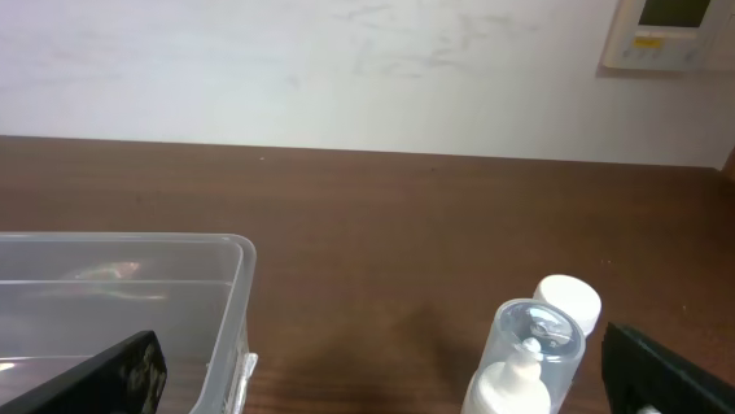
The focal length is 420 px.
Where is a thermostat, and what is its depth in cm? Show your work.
Pixel: (673, 8)
Edge pixels: (616, 16), (726, 20)
Size in the image = sqrt((726 - 616)^2 + (20 - 16)^2) = 110 px
Actual size: about 14.0 cm
Distance from the camera = focal length * actual size / size in the image = 420 * 14.0 / 110 = 53.5 cm
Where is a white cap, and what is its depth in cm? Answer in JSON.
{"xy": [564, 291], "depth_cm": 20.7}
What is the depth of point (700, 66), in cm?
55.9
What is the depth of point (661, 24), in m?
0.532
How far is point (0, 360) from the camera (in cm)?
28.2
